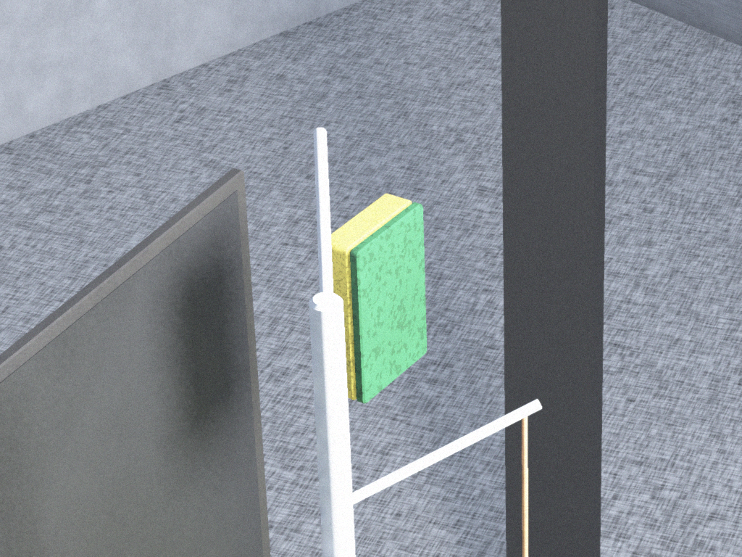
Prompt: Depth of the sponge at pixel [381, 293] from the viewer, in m? A rough figure will do.
Response: 1.4

Prompt: Between pixel [722, 112] and pixel [316, 541], what's closest to the camera?
Response: pixel [316, 541]

Prompt: How far is the sponge at pixel [381, 293] away from pixel [575, 283], in m? A rough figure will do.
Response: 1.4

Prompt: Which one's further back, pixel [575, 283] or pixel [268, 293]?
Response: pixel [268, 293]

Prompt: Straight-line distance, pixel [101, 375] to pixel [132, 518], in m? A rough figure will do.
Response: 0.1

Prompt: Which is nearer to us in this shot, pixel [631, 281] or pixel [132, 518]?
Response: pixel [132, 518]

Prompt: What's the z-distance of pixel [101, 375] from the camera, in m? A rough figure will do.
Response: 1.4

